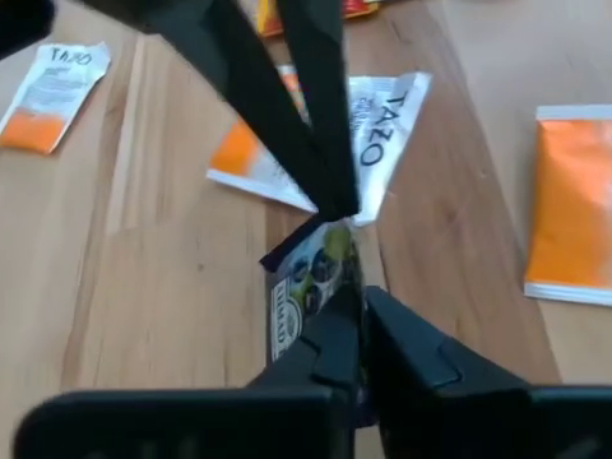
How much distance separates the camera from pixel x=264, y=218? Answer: That's 166 millimeters.
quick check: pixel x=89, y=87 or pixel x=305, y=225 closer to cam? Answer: Pixel x=305, y=225 is closest.
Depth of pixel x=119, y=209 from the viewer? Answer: 203 millimeters or so.
